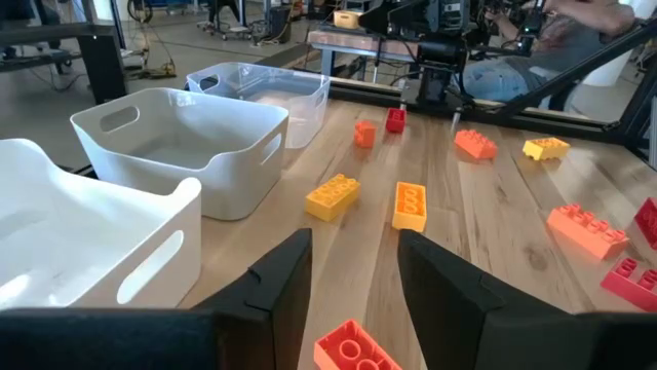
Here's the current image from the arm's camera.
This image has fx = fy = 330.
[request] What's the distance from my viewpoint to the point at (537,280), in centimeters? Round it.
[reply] roughly 30 centimeters
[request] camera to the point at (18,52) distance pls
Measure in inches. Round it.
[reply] roughly 118 inches
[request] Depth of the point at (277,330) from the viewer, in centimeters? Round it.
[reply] roughly 6 centimeters
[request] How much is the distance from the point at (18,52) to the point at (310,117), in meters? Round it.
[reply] roughly 3.94 meters
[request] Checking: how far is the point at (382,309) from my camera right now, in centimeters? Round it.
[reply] roughly 26 centimeters
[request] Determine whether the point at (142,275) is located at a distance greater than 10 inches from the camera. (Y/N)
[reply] N
